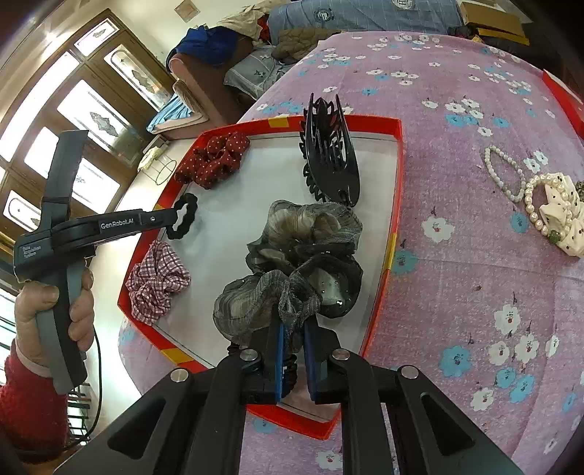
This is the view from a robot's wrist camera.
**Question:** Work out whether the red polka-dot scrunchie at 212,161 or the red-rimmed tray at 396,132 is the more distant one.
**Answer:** red polka-dot scrunchie

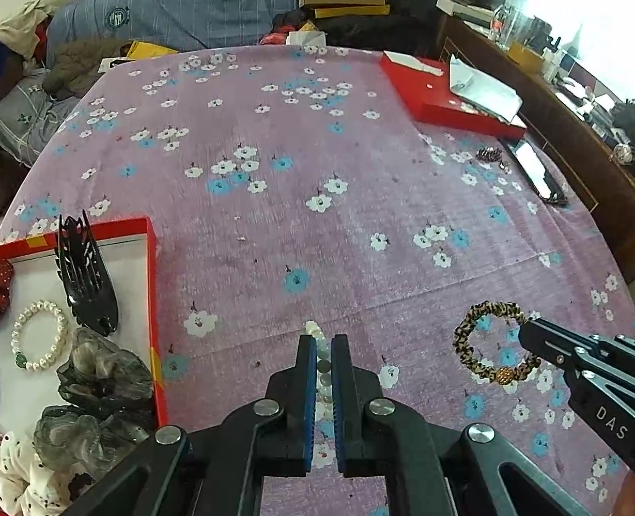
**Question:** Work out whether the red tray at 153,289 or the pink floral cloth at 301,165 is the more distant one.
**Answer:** pink floral cloth

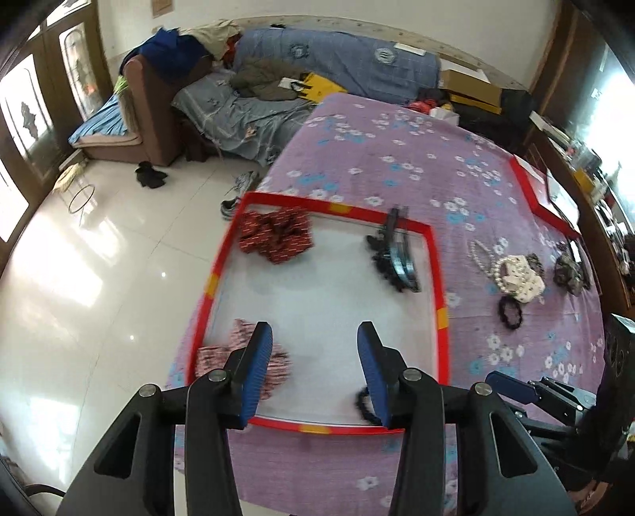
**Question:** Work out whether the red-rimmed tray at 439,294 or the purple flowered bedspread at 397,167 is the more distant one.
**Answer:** purple flowered bedspread

